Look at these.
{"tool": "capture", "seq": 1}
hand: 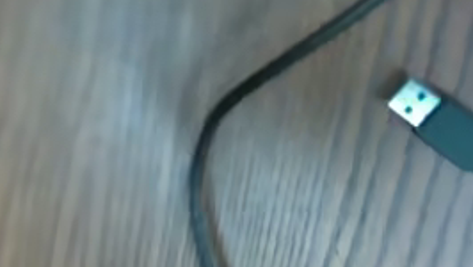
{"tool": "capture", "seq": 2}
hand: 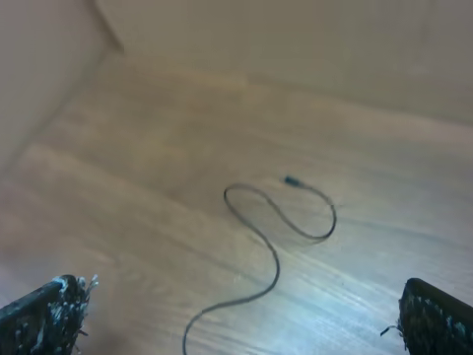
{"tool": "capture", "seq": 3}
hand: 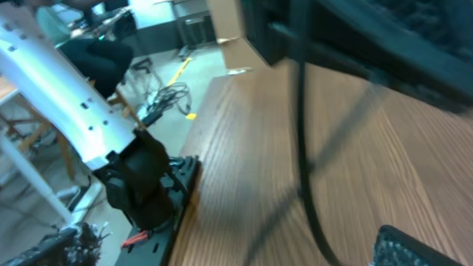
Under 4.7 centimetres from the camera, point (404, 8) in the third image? No
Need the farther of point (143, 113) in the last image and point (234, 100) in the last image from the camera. Point (143, 113) in the last image
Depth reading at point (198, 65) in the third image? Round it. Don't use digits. Three hundred thirty-one centimetres
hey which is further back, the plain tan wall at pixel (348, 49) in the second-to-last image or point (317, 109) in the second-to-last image Point (317, 109) in the second-to-last image
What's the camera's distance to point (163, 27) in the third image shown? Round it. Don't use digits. Three hundred sixty-eight centimetres
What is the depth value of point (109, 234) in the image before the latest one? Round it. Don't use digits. Sixty-nine centimetres
